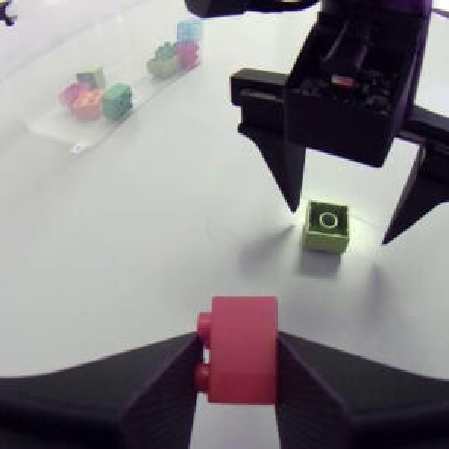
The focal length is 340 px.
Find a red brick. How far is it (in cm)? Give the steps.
Pixel: (244, 343)
Edge pixels: (235, 296), (235, 404)
Size in the image = 404 - 296 = 108 px
Real size: about 3.2 cm
Depth = focal length * real size / size in the image = 340 * 3.2 / 108 = 10.1 cm
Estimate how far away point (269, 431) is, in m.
0.180
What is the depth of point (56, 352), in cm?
20.9
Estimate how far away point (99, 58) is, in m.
0.280
